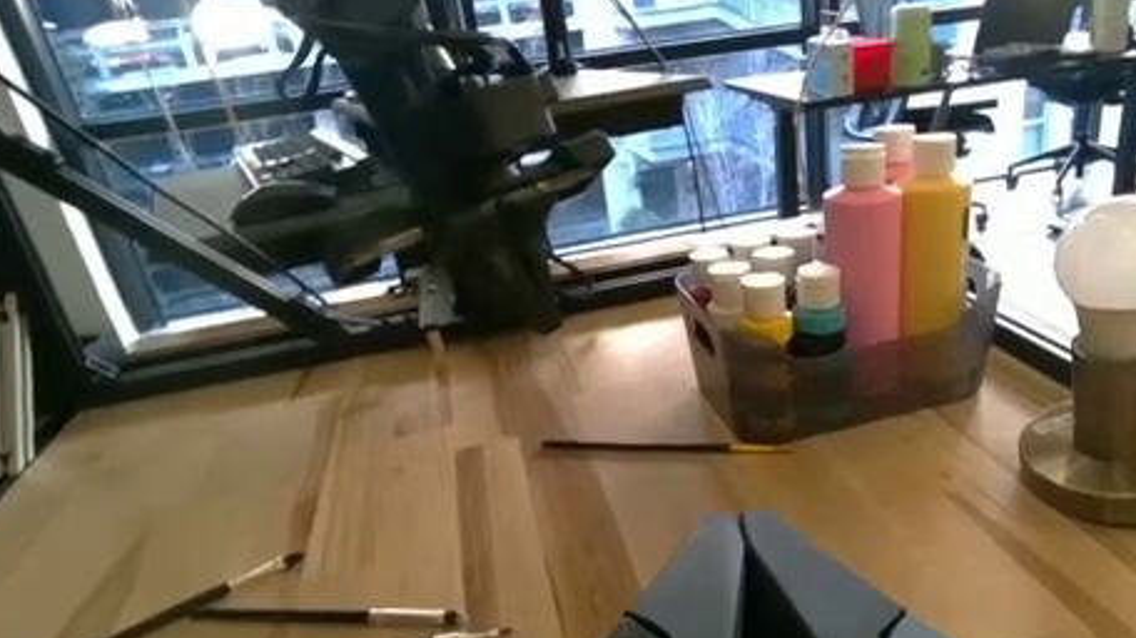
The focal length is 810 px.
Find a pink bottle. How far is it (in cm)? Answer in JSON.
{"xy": [860, 203], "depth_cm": 49.5}
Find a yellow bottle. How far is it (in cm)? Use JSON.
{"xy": [937, 193], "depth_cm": 49.9}
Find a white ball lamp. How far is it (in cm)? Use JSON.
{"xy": [1114, 449], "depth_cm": 42.0}
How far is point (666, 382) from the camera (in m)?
0.62
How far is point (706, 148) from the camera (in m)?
3.62
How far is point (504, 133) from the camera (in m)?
0.42
